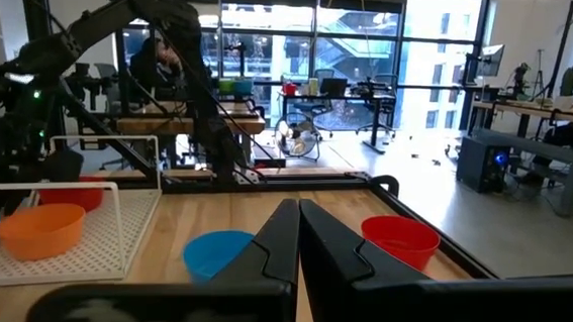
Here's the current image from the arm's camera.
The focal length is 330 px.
Question: Report the point-to-point distance between pixel (6, 46) and pixel (448, 70). Measure in metres.
Answer: Roughly 5.66 meters

Question: Measure how far pixel (430, 102) and pixel (268, 64) are from each other. Measure in metres.
Answer: Roughly 2.60 meters

Question: Pixel (237, 161) is how far from pixel (181, 174) (metres)?
Answer: Roughly 0.18 meters

Question: Pixel (430, 102) is how far from the camera (metres)?
Answer: Roughly 5.23 meters

